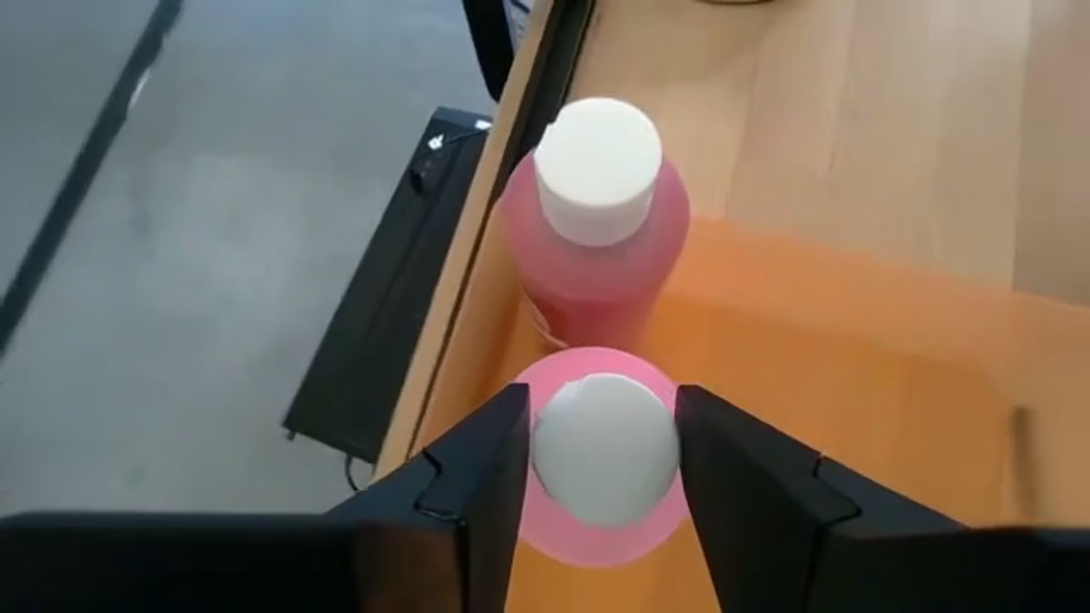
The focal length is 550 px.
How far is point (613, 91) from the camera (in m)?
0.310
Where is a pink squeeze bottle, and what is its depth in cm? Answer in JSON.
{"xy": [596, 198], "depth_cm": 11.6}
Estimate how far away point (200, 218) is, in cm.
129.8
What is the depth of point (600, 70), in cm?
31.5
